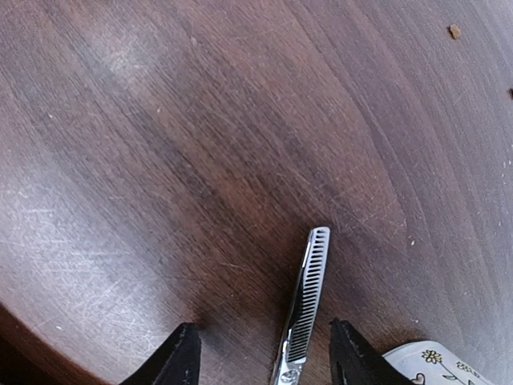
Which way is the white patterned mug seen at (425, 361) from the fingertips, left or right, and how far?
86 mm right
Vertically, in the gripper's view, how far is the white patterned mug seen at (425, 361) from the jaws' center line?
39 mm down
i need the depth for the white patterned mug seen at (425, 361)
About 106 mm
